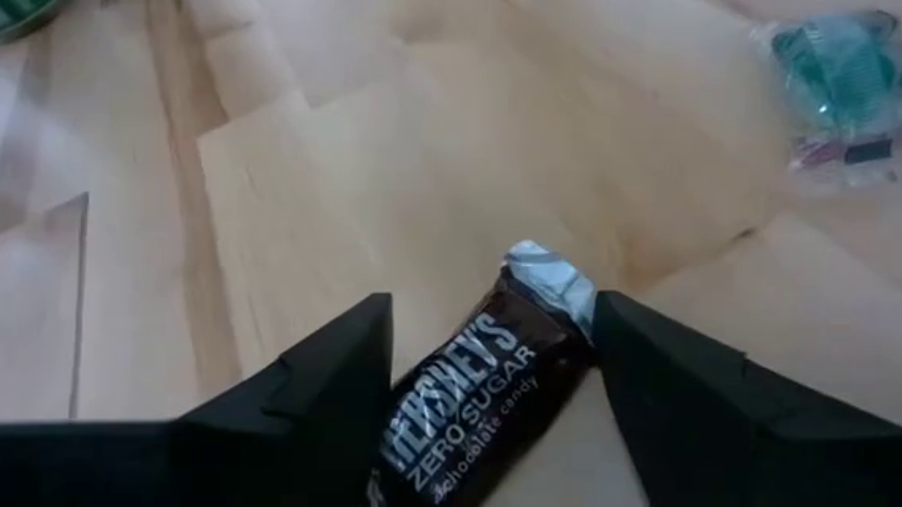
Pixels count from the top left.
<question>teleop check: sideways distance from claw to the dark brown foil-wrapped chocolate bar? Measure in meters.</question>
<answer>Left by 0.005 meters</answer>
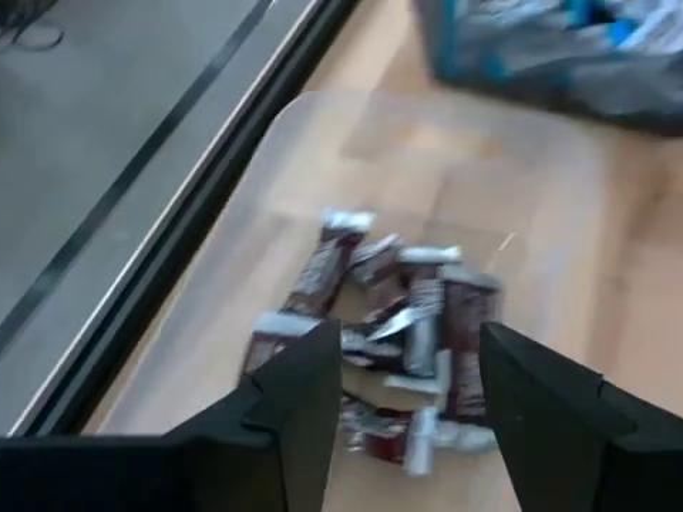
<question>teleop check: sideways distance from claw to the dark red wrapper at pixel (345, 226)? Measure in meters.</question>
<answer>Left by 0.025 meters</answer>
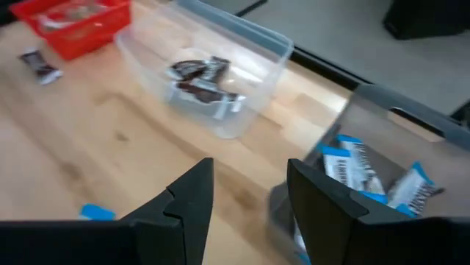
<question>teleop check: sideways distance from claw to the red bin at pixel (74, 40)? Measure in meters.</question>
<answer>Left by 0.260 meters</answer>
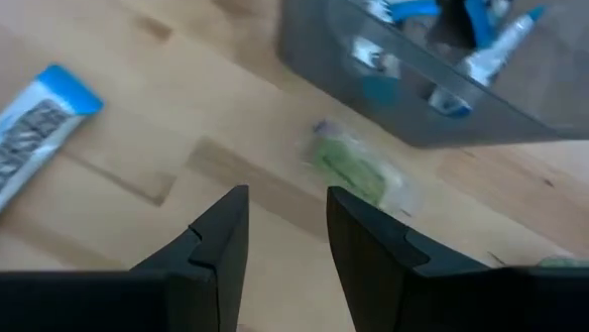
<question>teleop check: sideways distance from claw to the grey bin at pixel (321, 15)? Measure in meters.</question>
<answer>Right by 0.012 meters</answer>
